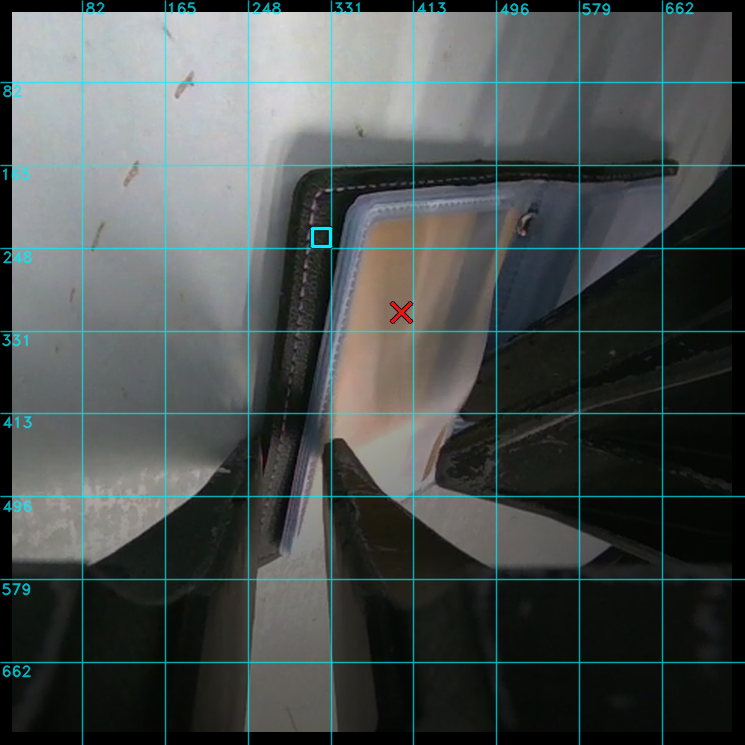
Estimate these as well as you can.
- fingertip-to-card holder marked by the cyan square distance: 5 cm
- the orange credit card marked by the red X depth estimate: 15 cm
